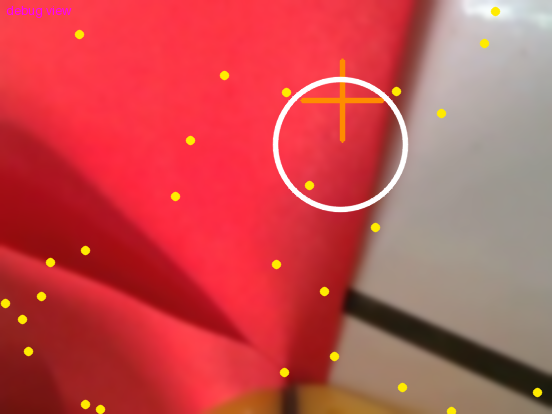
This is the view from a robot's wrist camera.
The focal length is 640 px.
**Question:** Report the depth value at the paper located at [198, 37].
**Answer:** 8.6 centimeters

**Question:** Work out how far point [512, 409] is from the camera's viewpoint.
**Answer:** 7.3 centimeters

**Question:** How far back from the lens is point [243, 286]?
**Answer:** 9.3 centimeters

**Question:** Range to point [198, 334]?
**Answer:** 10.1 centimeters

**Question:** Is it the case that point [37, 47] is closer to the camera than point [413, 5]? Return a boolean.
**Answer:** False

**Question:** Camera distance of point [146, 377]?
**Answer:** 11.3 centimeters

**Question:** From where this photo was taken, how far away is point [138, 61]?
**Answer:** 9.5 centimeters

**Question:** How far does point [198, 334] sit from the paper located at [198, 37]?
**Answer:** 4.6 centimeters

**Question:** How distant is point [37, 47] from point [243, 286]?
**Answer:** 5.6 centimeters

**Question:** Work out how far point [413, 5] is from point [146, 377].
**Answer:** 7.9 centimeters

